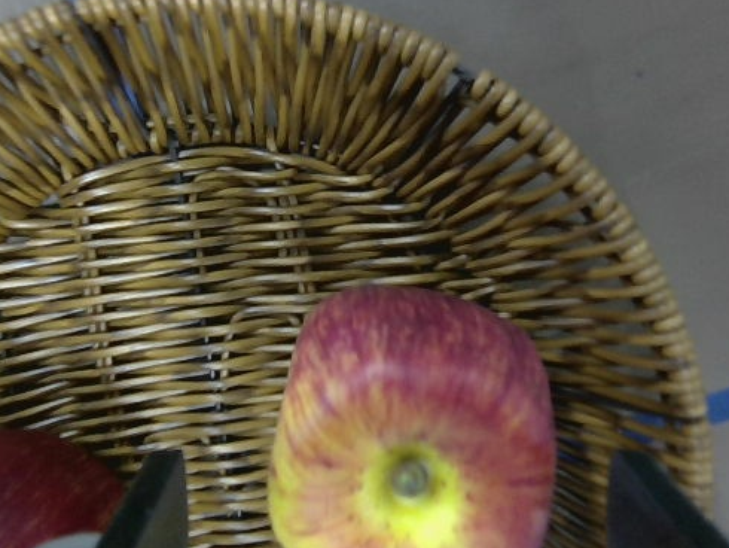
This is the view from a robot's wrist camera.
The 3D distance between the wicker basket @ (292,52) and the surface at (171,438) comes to 118 millimeters.
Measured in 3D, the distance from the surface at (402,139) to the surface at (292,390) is 68 millimeters.
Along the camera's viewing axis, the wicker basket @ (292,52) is 160 millimeters out.
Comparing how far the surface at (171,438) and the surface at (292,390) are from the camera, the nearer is the surface at (292,390).
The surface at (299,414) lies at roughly 143 millimeters from the camera.
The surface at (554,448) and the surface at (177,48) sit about 124 millimeters from each other.
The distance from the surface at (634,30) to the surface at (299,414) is 136 millimeters.
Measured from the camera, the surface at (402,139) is 172 millimeters away.
